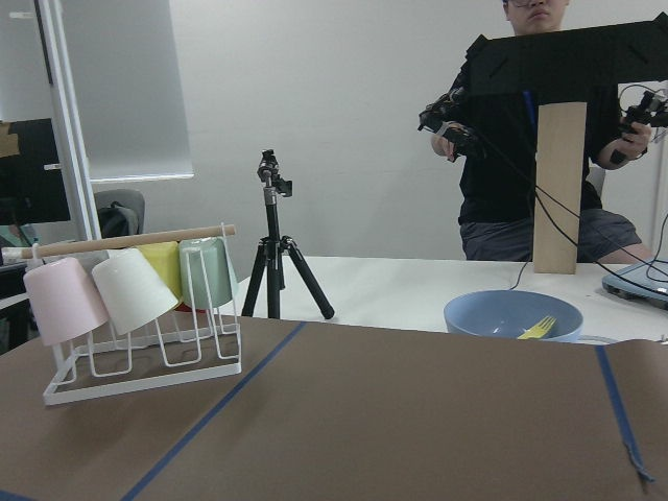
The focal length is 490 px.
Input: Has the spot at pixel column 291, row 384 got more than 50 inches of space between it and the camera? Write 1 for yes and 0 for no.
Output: 0
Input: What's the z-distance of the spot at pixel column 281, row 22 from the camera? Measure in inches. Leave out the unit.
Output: 97.1
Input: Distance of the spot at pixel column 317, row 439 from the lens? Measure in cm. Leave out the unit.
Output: 46.4
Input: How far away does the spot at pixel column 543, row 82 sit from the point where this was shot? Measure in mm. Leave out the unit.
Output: 1064
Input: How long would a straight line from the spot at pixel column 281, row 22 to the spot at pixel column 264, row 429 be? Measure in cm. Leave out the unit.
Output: 240.4
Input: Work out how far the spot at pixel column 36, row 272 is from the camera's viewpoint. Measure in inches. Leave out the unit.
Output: 20.7
